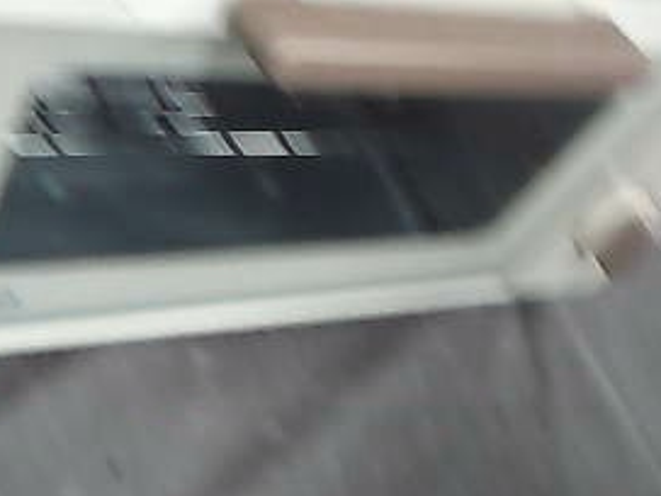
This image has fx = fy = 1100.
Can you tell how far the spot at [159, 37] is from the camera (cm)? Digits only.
28.1
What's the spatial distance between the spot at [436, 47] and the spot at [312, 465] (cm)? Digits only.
20.3
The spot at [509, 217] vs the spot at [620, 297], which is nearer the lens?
spot at [509, 217]
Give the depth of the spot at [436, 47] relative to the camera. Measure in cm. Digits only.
29.5
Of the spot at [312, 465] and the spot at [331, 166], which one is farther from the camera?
spot at [331, 166]
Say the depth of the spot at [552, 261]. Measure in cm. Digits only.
51.3
